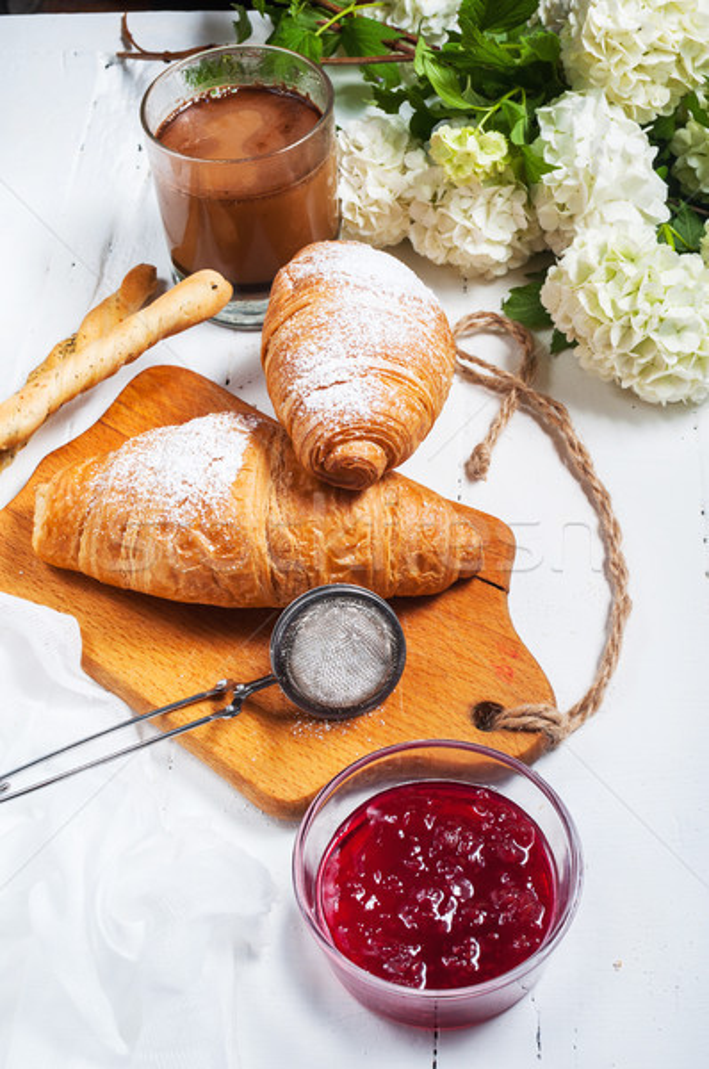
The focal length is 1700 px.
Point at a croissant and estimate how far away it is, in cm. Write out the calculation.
Location: (243, 519)
Edge pixels: (36, 501), (481, 547)
Size in pixels = √((481 − 36)² + (547 − 501)²) = 447 px
True size ≈ 15.0 cm
Distance from the camera = focal length × true size / size in pixels = 1700 × 15.0 / 447 = 57.0 cm
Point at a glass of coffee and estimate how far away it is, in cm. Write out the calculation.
Location: (241, 166)
Edge pixels: (241, 45), (248, 326)
Size in pixels = √((248 − 241)² + (326 − 45)²) = 281 px
True size ≈ 10.5 cm
Distance from the camera = focal length × true size / size in pixels = 1700 × 10.5 / 281 = 63.5 cm
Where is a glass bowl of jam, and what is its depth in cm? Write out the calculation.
Location: (437, 879)
Edge pixels: (430, 740), (448, 1025)
Size in pixels = √((448 − 430)² + (1025 − 740)²) = 286 px
True size ≈ 8.4 cm
Distance from the camera = focal length × true size / size in pixels = 1700 × 8.4 / 286 = 49.9 cm
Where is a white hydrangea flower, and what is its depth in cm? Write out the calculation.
Location: (594, 170)
Edge pixels: (574, 93), (608, 221)
Size in pixels = √((608 − 574)² + (221 − 93)²) = 132 px
True size ≈ 5.0 cm
Distance from the camera = focal length × true size / size in pixels = 1700 × 5.0 / 132 = 64.4 cm
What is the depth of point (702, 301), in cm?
60.9
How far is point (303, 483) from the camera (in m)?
0.574
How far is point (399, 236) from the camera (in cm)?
67.8
